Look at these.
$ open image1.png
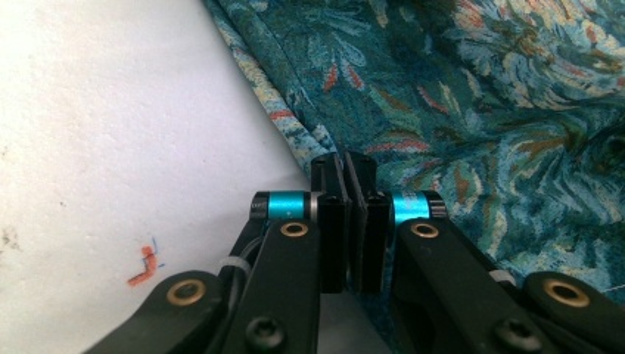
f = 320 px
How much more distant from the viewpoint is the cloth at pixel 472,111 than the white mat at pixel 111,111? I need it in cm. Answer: 2.8 cm
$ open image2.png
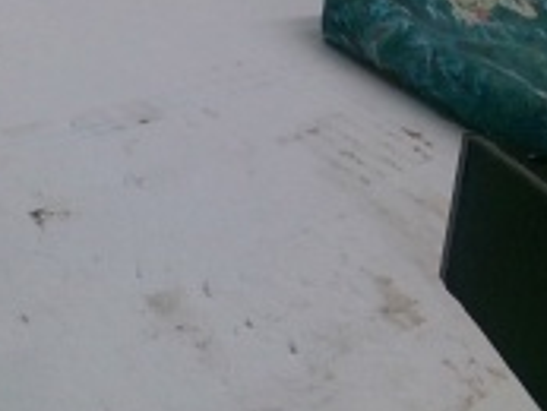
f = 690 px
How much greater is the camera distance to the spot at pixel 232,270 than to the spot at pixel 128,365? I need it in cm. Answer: 4.1 cm
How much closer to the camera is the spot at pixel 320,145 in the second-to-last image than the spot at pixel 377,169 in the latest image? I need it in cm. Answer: 18.4 cm
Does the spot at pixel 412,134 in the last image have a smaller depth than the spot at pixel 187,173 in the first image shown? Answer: No
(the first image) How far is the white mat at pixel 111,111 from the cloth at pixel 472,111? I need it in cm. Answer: 15.0 cm
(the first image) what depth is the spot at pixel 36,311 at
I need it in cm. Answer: 8.4 cm
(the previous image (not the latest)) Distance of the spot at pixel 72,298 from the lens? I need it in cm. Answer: 8.7 cm
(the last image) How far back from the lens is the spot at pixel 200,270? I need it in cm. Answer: 21.4 cm
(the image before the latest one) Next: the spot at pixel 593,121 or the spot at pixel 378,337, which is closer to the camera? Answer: The spot at pixel 378,337
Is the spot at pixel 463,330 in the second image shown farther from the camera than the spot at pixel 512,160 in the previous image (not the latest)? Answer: Yes
